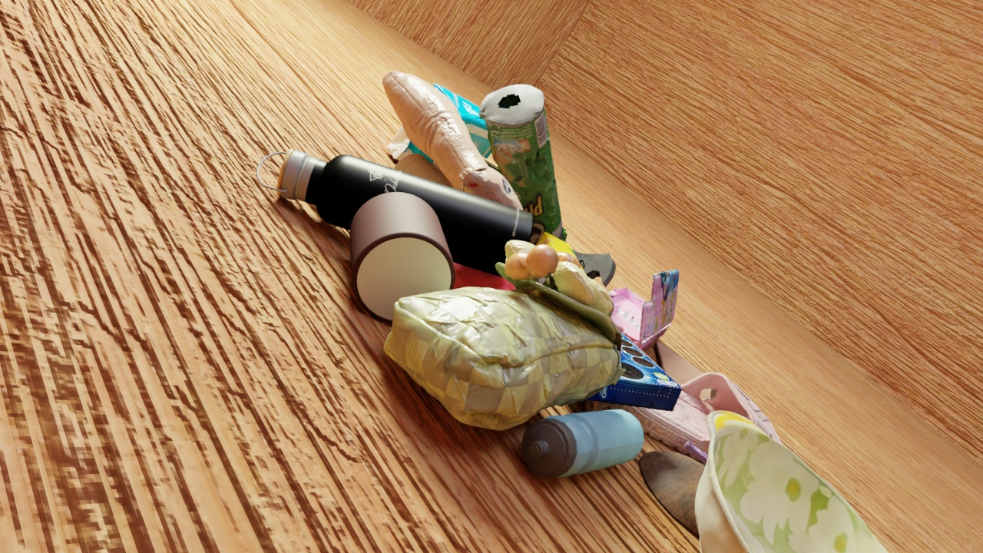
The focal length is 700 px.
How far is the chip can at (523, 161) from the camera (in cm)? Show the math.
Edge pixels: (520, 84), (545, 232)
True span parallel to the image plane ≈ 17.6 cm
Apparent span = √((545 − 520)² + (232 − 84)²) = 150 px
Depth = focal length × true span ÷ apparent span = 700 × 17.6 ÷ 150 = 82.1 cm
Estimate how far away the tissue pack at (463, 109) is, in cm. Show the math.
Edge pixels: (387, 146), (490, 146)
True span parallel to the image plane ≈ 14.7 cm
Apparent span = 490 − 387 = 103 px
Depth = focal length × true span ÷ apparent span = 700 × 14.7 ÷ 103 = 99.9 cm
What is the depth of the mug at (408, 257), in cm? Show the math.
Edge pixels: (389, 192), (389, 322)
True span parallel to the image plane ≈ 9.9 cm
Apparent span = 322 − 192 = 130 px
Depth = focal length × true span ÷ apparent span = 700 × 9.9 ÷ 130 = 53.3 cm
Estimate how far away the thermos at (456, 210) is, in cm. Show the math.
Edge pixels: (283, 163), (529, 240)
True span parallel to the image plane ≈ 21.9 cm
Apparent span = √((529 − 283)² + (240 − 163)²) = 258 px
Depth = focal length × true span ÷ apparent span = 700 × 21.9 ÷ 258 = 59.4 cm
